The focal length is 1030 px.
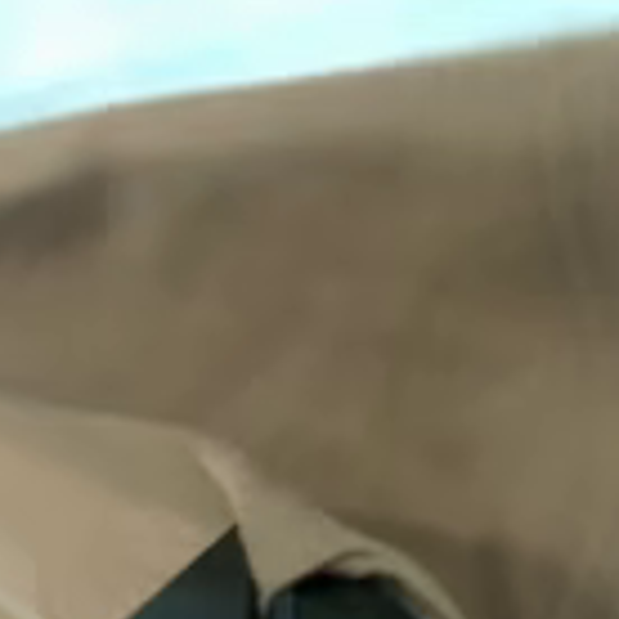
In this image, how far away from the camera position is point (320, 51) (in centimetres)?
21.8

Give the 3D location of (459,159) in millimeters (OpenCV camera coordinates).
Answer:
(28, -28, 198)

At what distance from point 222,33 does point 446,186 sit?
0.068 m

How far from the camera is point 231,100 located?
0.739 ft

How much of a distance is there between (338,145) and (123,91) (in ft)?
0.239

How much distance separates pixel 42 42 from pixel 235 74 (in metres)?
0.067

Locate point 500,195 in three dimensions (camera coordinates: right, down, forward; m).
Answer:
(0.036, -0.021, 0.196)

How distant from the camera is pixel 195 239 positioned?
229 mm

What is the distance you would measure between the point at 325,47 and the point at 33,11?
9.4 centimetres

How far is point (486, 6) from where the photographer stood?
0.194 meters

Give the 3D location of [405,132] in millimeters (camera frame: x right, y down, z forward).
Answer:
(19, -34, 202)

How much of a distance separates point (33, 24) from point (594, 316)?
165 millimetres

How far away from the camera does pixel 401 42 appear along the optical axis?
8.12 inches

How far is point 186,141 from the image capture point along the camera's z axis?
0.225m

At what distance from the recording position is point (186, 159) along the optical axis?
0.225 m

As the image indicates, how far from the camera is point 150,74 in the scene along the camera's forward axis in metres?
0.249

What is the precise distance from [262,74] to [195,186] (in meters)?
0.029

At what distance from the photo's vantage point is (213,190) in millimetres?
223
